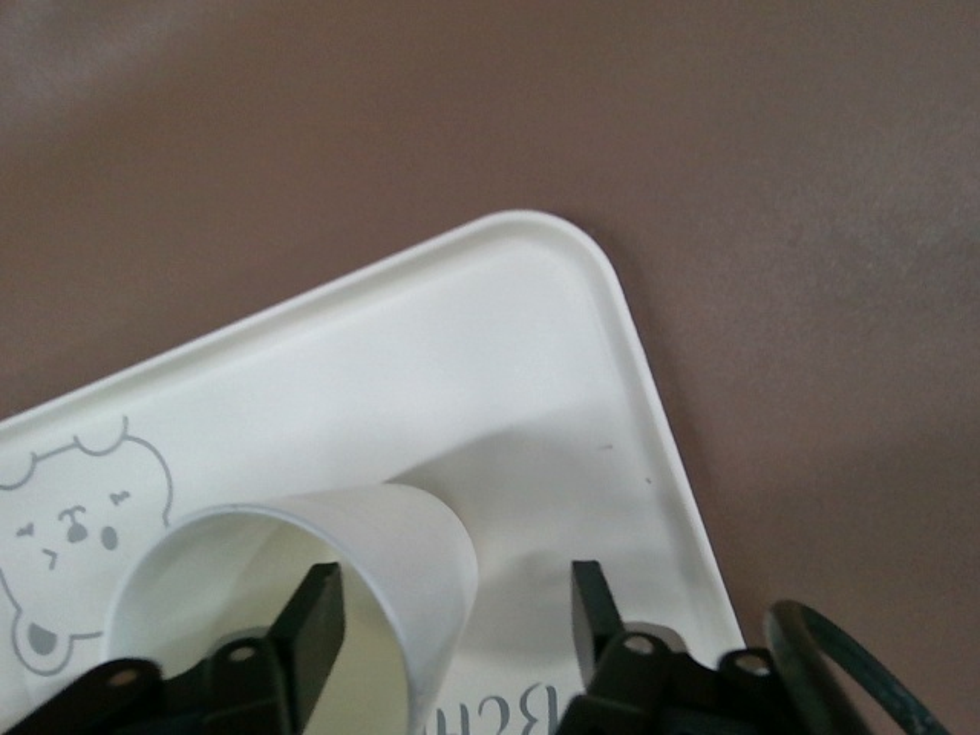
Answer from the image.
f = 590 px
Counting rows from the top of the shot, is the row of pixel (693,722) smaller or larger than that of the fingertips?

larger

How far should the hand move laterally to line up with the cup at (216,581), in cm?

left: 6.7

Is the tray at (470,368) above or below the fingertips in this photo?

above

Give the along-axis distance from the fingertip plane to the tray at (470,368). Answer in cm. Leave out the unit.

4.2

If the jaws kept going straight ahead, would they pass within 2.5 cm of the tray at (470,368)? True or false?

false

